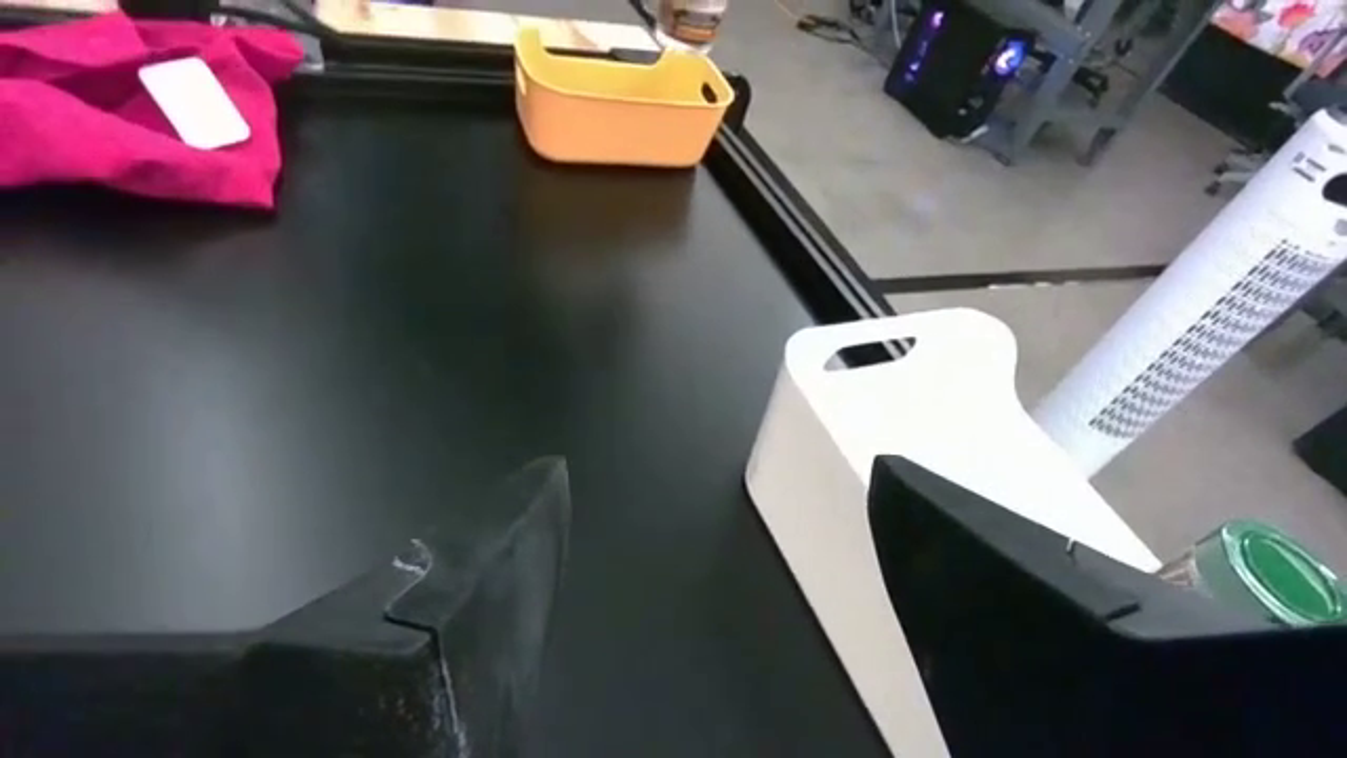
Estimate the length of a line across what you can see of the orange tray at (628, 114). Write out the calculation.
Real size ~ 14.6 cm
Edge pixels: (517, 90), (718, 122)
Size in pixels = sqrt((718 - 517)**2 + (122 - 90)**2) = 204 px
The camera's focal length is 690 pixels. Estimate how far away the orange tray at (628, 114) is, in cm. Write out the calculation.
Distance from the camera = focal length * real size / size in pixels = 690 * 14.6 / 204 = 49.4 cm
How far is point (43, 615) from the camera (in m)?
0.226
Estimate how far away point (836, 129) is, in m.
2.811
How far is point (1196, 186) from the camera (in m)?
3.420
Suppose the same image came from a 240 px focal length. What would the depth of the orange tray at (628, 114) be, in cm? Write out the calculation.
Distance from the camera = focal length * real size / size in pixels = 240 * 14.6 / 204 = 17.2 cm
